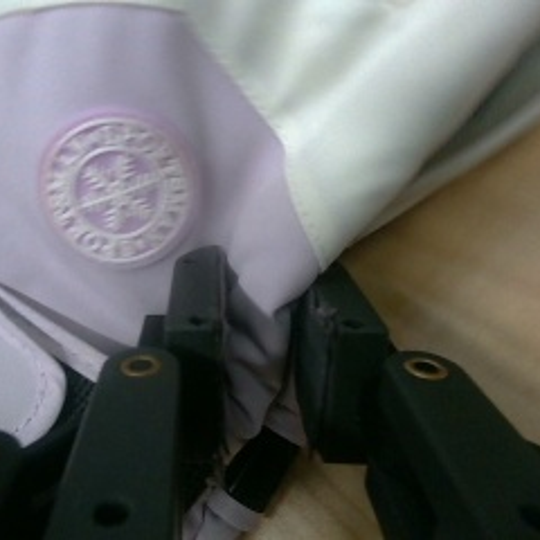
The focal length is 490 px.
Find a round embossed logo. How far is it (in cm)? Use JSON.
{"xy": [115, 174], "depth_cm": 9.0}
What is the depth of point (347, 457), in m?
0.079
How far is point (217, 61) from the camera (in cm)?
9.0
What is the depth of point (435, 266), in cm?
11.9
